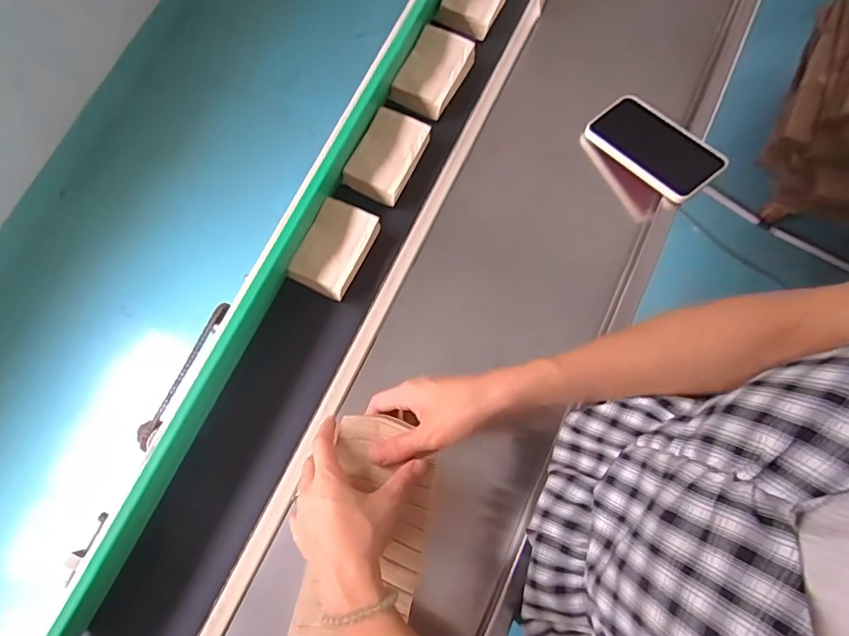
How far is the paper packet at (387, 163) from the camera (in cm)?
58.2
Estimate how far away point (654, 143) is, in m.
0.583
